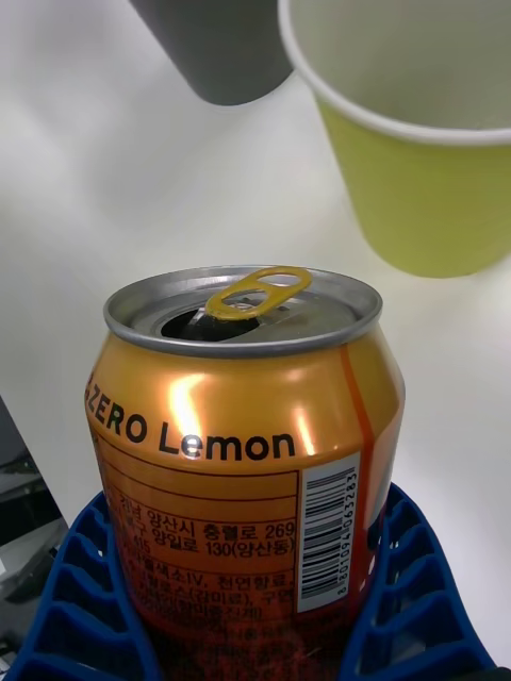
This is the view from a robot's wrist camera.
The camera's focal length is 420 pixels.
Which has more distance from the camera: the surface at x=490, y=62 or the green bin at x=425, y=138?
The surface at x=490, y=62
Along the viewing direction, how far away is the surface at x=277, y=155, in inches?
18.6 inches
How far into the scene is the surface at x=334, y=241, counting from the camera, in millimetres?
426 millimetres
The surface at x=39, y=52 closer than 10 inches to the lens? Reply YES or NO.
NO
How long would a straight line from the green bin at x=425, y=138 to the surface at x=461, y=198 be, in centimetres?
6.1 centimetres
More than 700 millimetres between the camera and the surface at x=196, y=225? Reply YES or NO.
NO
